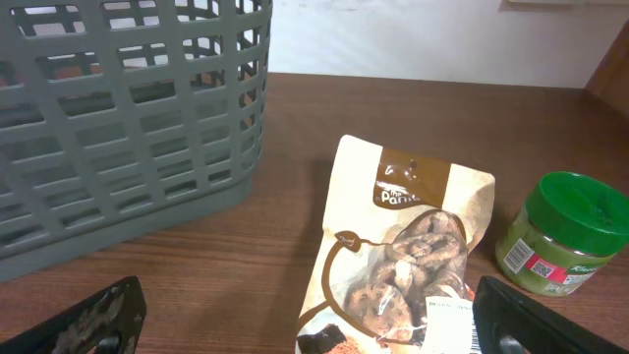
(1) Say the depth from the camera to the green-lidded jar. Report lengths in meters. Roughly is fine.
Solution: 0.22
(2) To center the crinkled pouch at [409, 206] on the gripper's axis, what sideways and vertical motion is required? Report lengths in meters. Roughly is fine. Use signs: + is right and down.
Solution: 0.09, 0.08
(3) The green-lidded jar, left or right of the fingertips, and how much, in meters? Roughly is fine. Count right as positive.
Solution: 0.18
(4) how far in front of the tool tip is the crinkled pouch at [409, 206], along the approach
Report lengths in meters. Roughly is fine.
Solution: 0.19
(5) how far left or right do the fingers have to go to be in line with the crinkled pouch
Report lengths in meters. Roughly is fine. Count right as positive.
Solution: 0.09
